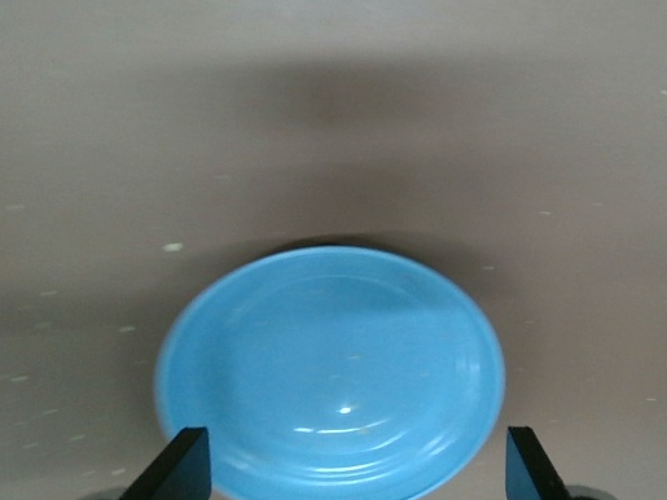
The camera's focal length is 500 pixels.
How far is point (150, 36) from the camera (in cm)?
23.6
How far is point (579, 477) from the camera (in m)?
0.382
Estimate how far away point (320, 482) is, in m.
0.340
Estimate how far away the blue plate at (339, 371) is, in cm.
29.1
